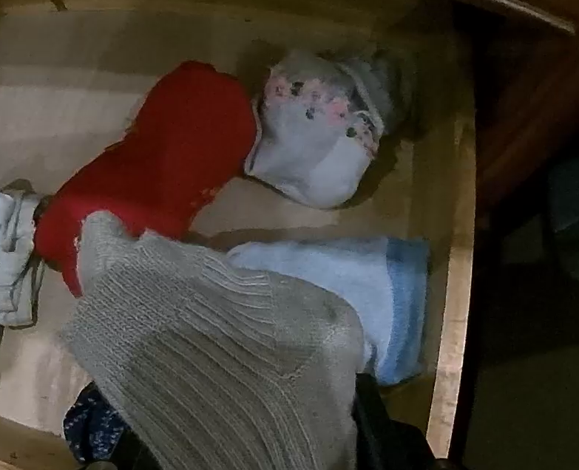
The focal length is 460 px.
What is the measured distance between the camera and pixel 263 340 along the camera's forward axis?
98 mm

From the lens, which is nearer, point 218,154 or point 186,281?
point 186,281

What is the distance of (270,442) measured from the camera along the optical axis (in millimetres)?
84

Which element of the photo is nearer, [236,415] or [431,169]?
[236,415]

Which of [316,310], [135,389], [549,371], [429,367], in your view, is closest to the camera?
[135,389]

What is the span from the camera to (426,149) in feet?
0.762

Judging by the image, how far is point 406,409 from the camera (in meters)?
0.176

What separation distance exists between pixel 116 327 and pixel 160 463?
30mm

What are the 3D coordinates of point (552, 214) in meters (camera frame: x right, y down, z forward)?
(0.127, -0.012, 0.194)

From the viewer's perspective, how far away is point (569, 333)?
244 millimetres

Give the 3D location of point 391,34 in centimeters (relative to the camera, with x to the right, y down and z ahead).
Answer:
(6.7, -13.2, 27.3)

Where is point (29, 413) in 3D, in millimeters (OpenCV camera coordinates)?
(-137, 92, 198)

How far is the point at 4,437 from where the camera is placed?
0.525 ft

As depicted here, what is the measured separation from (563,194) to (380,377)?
120mm

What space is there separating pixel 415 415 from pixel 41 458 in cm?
15.4

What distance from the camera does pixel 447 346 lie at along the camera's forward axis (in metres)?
0.159

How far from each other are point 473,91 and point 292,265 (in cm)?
12.0

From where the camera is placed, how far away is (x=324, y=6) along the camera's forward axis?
26.4cm

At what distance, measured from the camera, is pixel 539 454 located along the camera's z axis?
237 mm

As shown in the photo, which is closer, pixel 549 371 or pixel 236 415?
pixel 236 415

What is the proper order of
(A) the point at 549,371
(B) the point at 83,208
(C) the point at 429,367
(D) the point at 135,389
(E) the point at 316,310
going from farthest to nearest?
(A) the point at 549,371, (B) the point at 83,208, (C) the point at 429,367, (E) the point at 316,310, (D) the point at 135,389

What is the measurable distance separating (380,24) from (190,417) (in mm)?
265

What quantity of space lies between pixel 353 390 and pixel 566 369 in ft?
0.698
